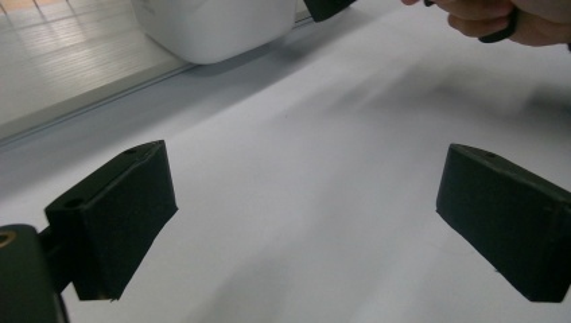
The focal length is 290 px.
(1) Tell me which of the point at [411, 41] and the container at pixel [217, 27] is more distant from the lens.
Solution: The point at [411, 41]
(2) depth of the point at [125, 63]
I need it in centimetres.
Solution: Around 22.3 centimetres
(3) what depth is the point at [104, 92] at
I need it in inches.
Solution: Around 8.1 inches
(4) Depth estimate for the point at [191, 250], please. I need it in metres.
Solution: Around 0.147 metres
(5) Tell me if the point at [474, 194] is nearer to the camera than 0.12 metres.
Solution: Yes
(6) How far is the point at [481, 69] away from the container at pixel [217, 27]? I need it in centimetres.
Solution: Around 25.8 centimetres
